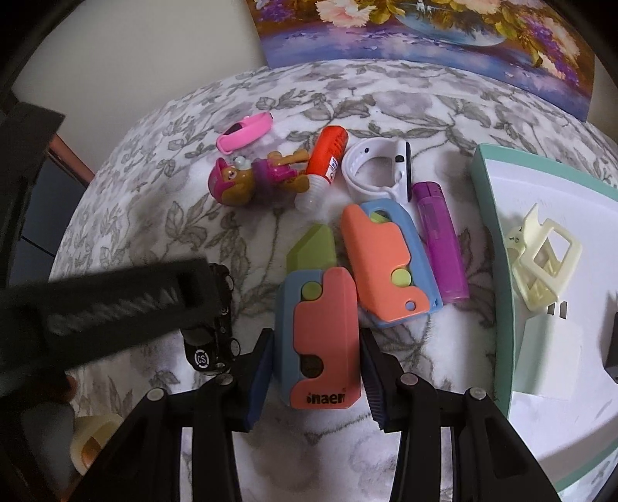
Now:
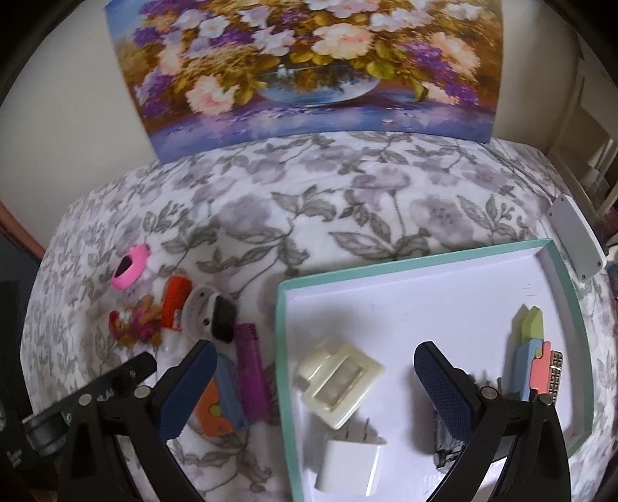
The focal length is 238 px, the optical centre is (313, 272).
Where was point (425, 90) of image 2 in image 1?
[540, 59]
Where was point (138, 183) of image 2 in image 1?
[240, 82]
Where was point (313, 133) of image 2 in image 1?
[443, 66]
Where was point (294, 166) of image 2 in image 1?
[437, 81]
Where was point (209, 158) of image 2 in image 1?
[334, 64]
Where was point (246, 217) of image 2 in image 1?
[405, 102]
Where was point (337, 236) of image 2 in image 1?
[497, 139]
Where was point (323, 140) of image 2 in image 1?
[456, 72]
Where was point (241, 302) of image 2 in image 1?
[415, 168]
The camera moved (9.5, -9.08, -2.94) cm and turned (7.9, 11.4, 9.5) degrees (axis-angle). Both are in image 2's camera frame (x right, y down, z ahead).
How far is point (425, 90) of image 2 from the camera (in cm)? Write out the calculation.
In image 1: (540, 59)
Lens distortion: too large to triangulate
Depth: about 23.0 cm
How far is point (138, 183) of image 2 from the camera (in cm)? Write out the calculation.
In image 1: (240, 82)
Lens distortion: too large to triangulate
Depth: about 33.9 cm
